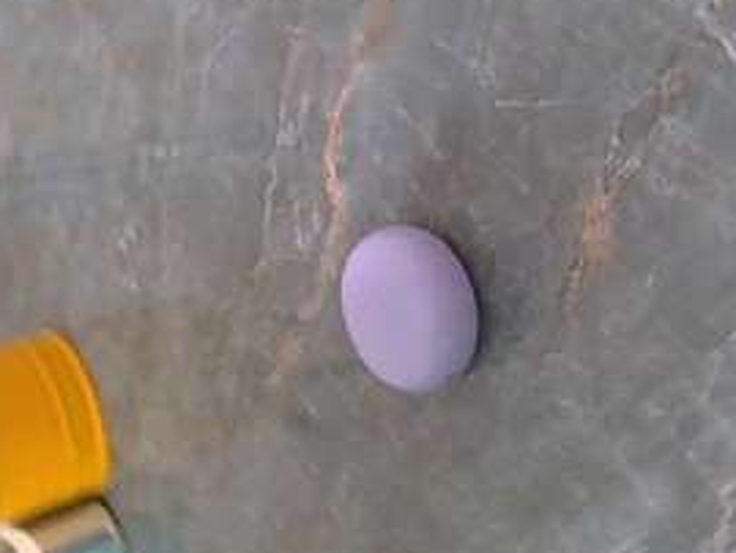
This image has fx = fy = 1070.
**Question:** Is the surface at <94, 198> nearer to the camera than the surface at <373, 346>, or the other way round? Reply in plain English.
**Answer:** Checking the surface at <373, 346> against the surface at <94, 198>, the one with less depth is the surface at <373, 346>.

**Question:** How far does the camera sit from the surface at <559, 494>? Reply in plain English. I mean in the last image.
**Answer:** The distance between the lens and the surface at <559, 494> is 0.300 m.

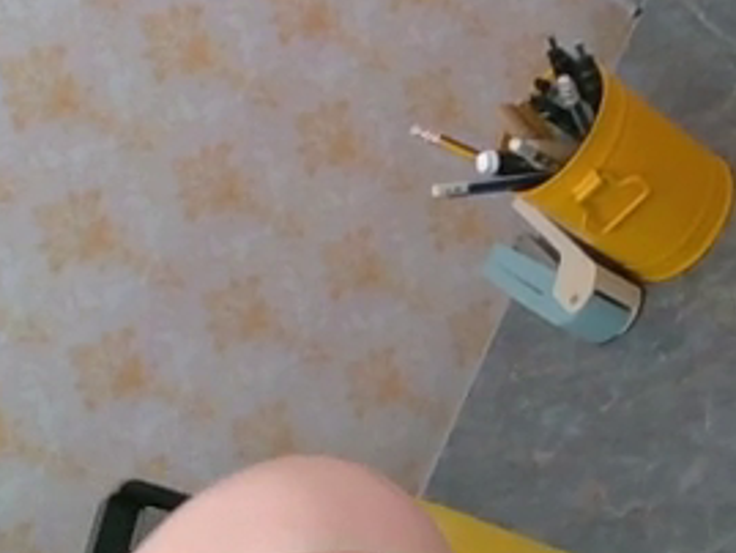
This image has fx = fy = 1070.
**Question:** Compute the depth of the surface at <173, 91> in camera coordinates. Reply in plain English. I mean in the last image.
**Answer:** The surface at <173, 91> lies at roughly 0.750 m from the camera.

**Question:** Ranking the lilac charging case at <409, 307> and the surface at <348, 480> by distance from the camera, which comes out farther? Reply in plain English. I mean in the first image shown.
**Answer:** Comparing the surface at <348, 480> and the lilac charging case at <409, 307>, the more distant object is the surface at <348, 480>.

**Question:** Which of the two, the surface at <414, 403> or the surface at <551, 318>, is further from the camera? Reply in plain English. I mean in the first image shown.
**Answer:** Measured from the camera, the farther of the surface at <414, 403> and the surface at <551, 318> is the surface at <414, 403>.

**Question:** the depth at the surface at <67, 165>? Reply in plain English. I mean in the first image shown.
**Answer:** The surface at <67, 165> appears at a camera distance of 0.531 m.

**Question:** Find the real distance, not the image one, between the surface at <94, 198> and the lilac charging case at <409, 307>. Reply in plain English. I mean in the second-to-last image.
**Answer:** A straight line from the surface at <94, 198> to the lilac charging case at <409, 307> would be 0.256 m long.

